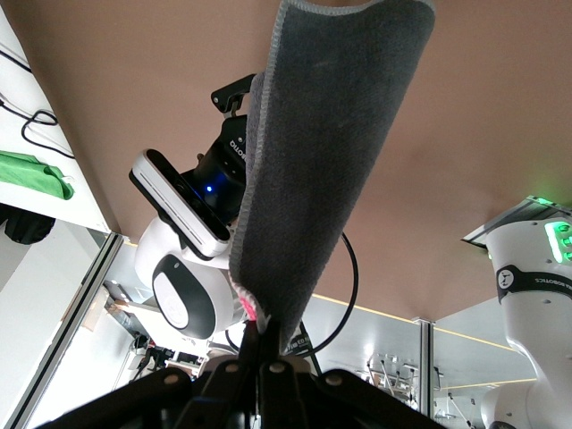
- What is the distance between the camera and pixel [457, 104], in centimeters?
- The camera is 49.6cm from pixel [457, 104].
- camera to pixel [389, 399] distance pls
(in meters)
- Maybe 0.100m.
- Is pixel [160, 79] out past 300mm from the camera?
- Yep
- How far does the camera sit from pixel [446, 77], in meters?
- About 0.466m.
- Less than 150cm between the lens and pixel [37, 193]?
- Yep
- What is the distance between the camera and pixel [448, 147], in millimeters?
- That's 564mm.
